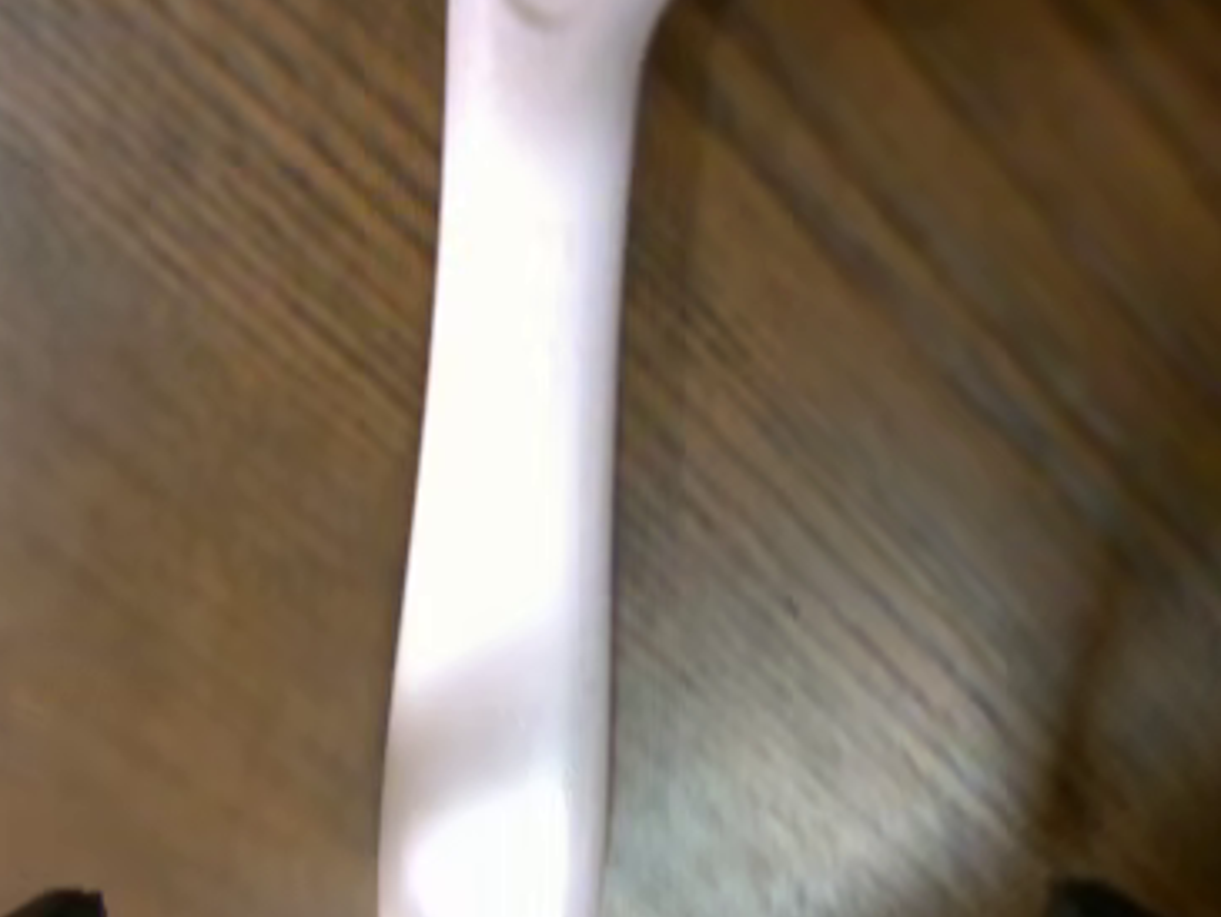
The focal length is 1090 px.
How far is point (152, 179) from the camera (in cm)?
7.7
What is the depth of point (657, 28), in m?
0.07
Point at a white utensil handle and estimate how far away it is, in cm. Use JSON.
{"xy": [500, 671], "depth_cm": 9.3}
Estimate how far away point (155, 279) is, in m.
0.08
